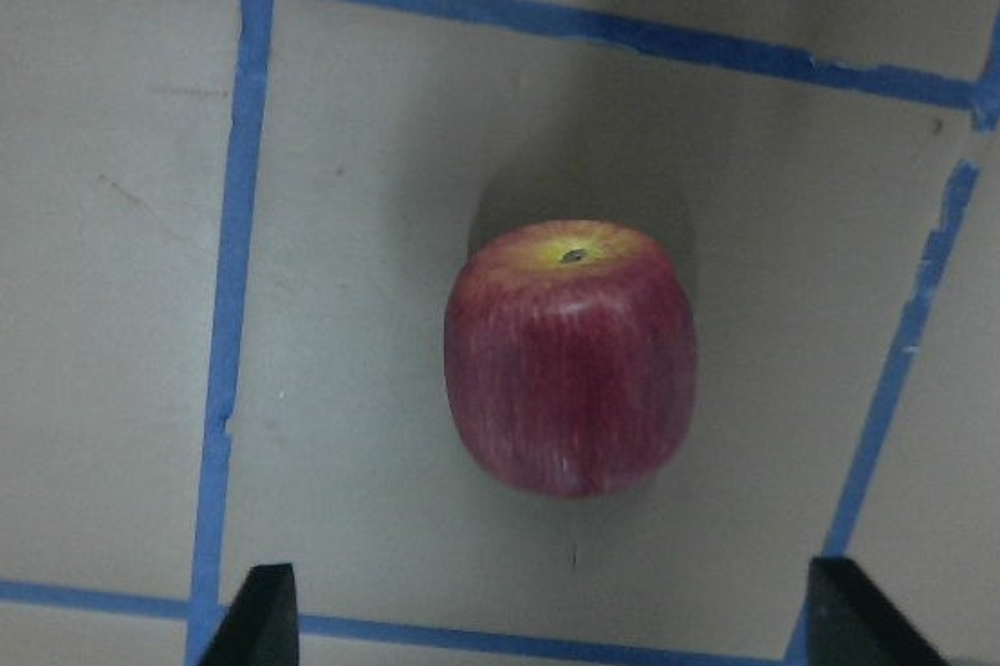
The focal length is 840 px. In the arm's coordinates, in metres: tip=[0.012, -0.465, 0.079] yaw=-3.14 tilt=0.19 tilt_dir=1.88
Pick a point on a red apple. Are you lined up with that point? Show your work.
Red apple: at (571, 345)
Where the gripper would land: (513, 415)
Gap right in the picture ≈ 0.015 m
Gap up in the picture ≈ 0.021 m
Picture right, in the arm's axes = (cos(yaw), sin(yaw)) = (cos(-3.14), sin(-3.14)) = (-1.000, -0.002)
Picture up, in the arm's axes = (-sin(yaw), cos(yaw)) = (0.002, -1.000)
Move = gap right × picture right + gap up × picture up = 0.015 × (-1.000, -0.002) + 0.021 × (0.002, -1.000) = (-0.015, -0.021) m
New position = tip + move = (0.012, -0.465) + (-0.015, -0.021) = (-0.003, -0.486) m
Length of the move = √((-0.015)² + (-0.021)²) = 0.026 m
Lined up (within 0.02 m)? 0.026 ≥ 0.02, so no
